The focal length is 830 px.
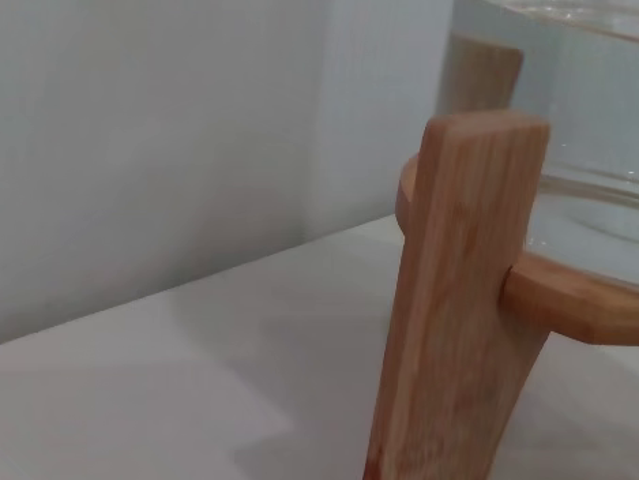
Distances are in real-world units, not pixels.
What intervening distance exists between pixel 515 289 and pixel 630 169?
4.2 centimetres

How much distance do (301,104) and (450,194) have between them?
23.8 cm

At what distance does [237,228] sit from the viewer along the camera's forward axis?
0.429 meters

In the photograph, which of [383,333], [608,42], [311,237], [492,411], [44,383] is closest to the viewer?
[608,42]

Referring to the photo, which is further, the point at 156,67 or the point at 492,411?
the point at 156,67

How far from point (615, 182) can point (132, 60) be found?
0.683 ft

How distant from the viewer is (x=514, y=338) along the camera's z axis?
0.234 meters

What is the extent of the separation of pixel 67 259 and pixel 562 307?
224 mm

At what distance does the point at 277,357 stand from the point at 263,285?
6.2 centimetres

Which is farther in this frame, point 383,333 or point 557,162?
point 383,333

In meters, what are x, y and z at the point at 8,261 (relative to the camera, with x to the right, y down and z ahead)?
(-0.126, 0.009, 0.338)

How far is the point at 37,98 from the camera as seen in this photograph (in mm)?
318

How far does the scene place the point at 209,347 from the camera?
1.158 feet

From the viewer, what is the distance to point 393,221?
0.499 m

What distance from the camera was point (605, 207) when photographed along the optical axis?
8.55 inches

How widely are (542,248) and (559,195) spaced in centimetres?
1.6

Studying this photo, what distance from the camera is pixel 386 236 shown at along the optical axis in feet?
1.574

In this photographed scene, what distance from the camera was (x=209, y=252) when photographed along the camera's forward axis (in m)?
0.421

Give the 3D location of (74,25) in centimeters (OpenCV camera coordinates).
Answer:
(-9.4, -8.2, 31.7)

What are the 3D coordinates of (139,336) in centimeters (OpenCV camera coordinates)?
(-7.6, 4.1, 35.3)

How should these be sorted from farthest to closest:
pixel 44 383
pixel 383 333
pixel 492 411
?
1. pixel 383 333
2. pixel 44 383
3. pixel 492 411

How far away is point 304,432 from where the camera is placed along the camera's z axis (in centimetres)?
31.1
